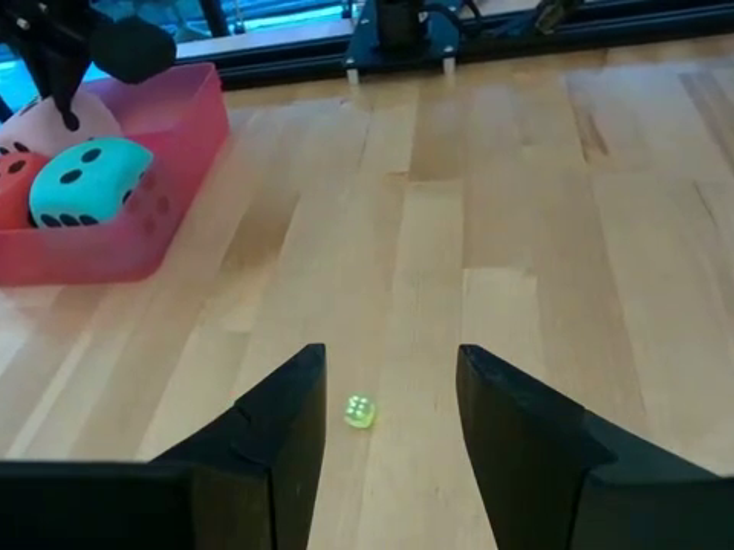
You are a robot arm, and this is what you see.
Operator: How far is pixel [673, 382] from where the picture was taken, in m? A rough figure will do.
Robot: about 0.27 m
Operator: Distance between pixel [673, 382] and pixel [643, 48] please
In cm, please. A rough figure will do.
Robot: about 37 cm
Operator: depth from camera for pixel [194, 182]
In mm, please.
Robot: about 445 mm
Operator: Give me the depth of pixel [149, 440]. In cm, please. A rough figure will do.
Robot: about 29 cm
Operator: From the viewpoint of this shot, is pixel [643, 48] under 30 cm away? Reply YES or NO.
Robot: NO
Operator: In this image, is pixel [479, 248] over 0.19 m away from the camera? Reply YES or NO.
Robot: YES
